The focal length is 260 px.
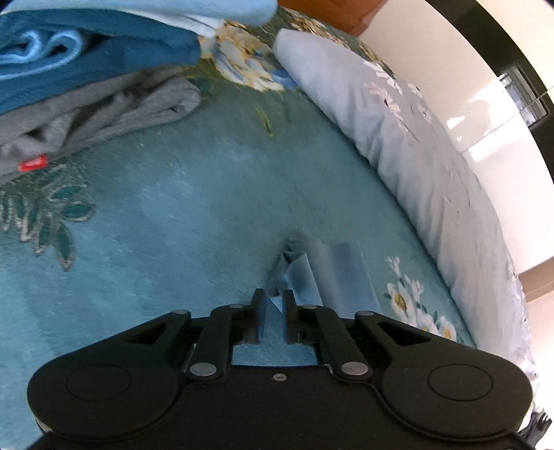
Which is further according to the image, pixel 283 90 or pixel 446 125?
pixel 446 125

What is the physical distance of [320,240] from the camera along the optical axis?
0.23 meters

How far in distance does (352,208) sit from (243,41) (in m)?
0.33

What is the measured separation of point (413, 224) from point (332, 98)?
0.730ft

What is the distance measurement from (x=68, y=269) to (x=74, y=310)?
23mm

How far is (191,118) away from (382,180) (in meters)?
0.28

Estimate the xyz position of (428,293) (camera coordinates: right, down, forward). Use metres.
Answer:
(0.211, 0.091, 0.317)

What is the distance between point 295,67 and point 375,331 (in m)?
0.38

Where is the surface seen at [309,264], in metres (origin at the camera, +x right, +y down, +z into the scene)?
(0.021, 0.025, 0.189)

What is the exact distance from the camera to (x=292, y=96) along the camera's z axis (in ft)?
1.09

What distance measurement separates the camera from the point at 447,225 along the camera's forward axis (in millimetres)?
342

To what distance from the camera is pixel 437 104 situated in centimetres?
119.1

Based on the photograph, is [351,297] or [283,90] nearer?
[351,297]

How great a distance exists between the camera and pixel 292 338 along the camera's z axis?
0.10 m

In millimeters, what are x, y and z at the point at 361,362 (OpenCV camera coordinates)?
(22, 36, 61)

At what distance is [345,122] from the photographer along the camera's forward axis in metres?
0.34

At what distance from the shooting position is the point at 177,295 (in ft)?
0.46

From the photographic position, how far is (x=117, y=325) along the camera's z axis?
11.1cm

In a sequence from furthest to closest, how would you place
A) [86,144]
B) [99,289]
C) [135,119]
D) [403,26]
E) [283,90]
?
[403,26], [283,90], [135,119], [86,144], [99,289]

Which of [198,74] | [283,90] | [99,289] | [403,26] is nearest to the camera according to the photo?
[99,289]

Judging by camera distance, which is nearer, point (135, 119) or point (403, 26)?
point (135, 119)

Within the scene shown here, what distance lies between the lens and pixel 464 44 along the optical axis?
0.90 m

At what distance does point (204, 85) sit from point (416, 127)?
1.520 feet
